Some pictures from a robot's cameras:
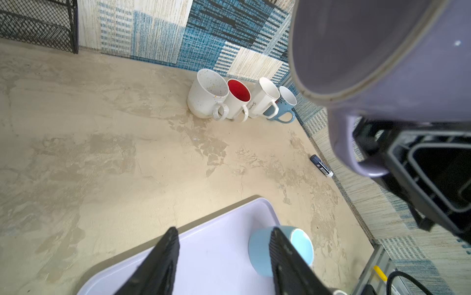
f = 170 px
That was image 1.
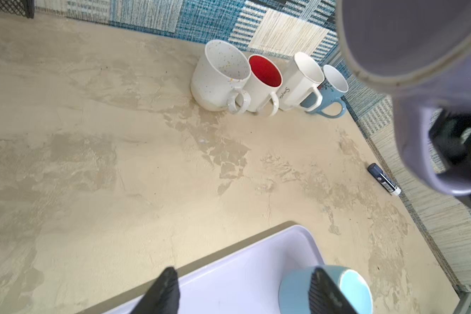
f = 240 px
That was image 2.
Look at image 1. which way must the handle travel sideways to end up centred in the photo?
left
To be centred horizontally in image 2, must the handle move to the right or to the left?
left
